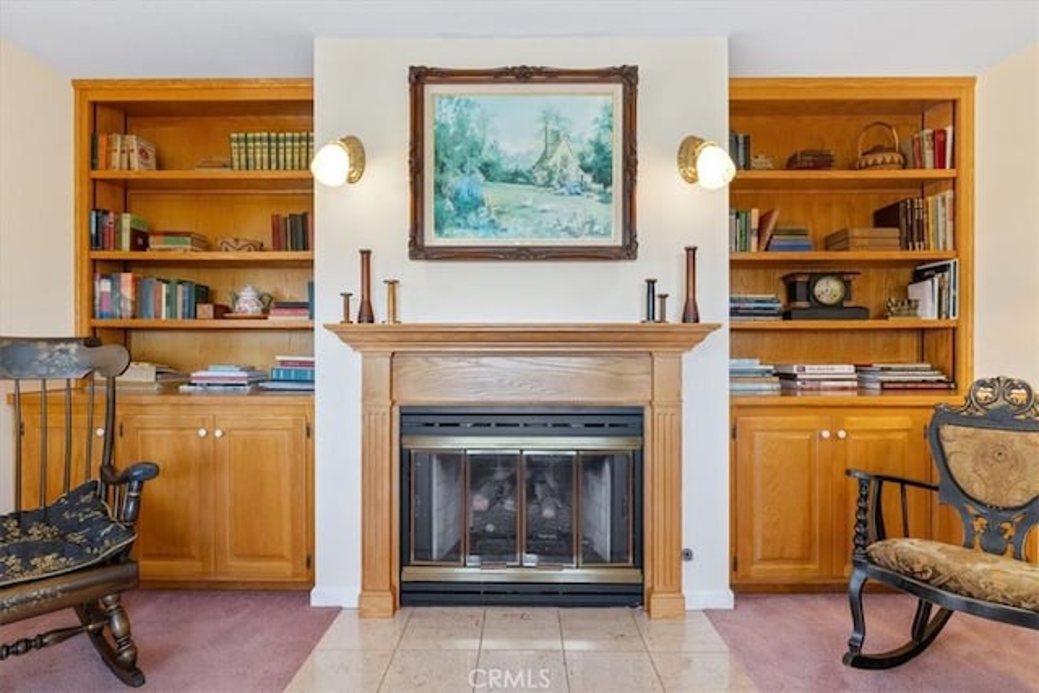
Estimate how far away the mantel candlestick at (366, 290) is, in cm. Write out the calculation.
Edge pixels: (365, 248), (365, 323)
Real span ≈ 31.2 cm
Span in pixels = 323 - 248 = 75 px
Focal length ≈ 630 px
Depth = focal length × real span / span in pixels = 630 × 31.2 / 75 = 262.1 cm
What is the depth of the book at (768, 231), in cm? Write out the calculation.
Edge pixels: (771, 209), (763, 251)
Real span ≈ 20.9 cm
Span in pixels = √((771 - 763)² + (251 - 209)²) = 43 px
Depth = focal length × real span / span in pixels = 630 × 20.9 / 43 = 306.2 cm
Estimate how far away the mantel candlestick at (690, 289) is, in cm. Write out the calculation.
Edge pixels: (691, 245), (690, 323)
Real span ≈ 32.4 cm
Span in pixels = √((691 - 690)² + (323 - 245)²) = 78 px
Depth = focal length × real span / span in pixels = 630 × 32.4 / 78 = 261.7 cm
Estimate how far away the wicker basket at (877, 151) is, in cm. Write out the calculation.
Edge pixels: (855, 160), (905, 160)
Real span ≈ 24.5 cm
Span in pixels = 905 - 855 = 50 px
Depth = focal length × real span / span in pixels = 630 × 24.5 / 50 = 308.7 cm
